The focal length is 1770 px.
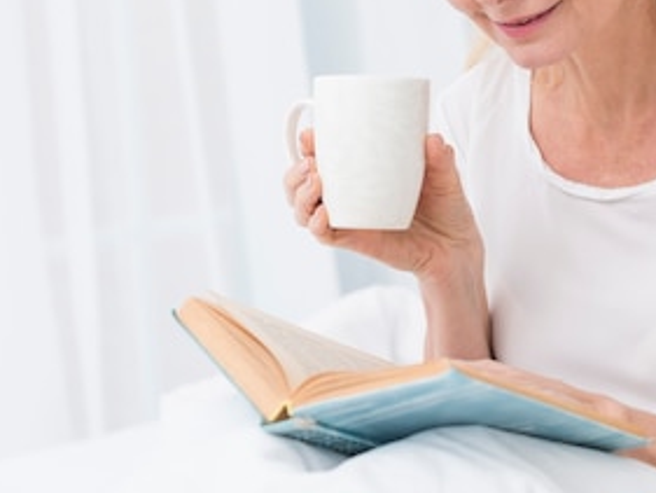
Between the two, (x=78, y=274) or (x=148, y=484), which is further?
(x=78, y=274)

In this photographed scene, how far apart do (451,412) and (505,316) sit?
1.54 ft

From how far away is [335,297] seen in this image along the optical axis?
3098 mm

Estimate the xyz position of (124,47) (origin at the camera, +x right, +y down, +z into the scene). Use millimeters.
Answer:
(-339, -331, 2945)

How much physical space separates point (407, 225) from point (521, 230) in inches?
9.5

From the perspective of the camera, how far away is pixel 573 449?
1.16 metres

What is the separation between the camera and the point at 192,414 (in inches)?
56.6

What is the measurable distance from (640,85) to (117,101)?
1.62 m

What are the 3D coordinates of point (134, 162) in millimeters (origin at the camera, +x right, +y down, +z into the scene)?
(-325, -141, 2976)

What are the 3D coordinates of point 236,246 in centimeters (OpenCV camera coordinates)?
(-16, 0, 312)

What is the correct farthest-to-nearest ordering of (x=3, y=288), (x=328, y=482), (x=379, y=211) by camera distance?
(x=3, y=288), (x=379, y=211), (x=328, y=482)

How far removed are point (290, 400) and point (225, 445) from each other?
95 mm

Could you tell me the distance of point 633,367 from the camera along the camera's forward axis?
145 centimetres

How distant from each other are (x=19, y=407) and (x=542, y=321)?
1.50 meters

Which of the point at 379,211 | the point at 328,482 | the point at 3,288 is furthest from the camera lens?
the point at 3,288

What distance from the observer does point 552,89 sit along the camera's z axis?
5.11 feet

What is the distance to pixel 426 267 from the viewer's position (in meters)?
1.49

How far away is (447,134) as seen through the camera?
1.65 m

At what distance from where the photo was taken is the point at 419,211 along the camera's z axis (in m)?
1.49

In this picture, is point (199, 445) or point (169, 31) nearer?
point (199, 445)

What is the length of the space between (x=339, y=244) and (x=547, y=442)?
30cm

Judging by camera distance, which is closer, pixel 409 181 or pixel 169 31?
pixel 409 181

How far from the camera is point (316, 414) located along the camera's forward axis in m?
1.11
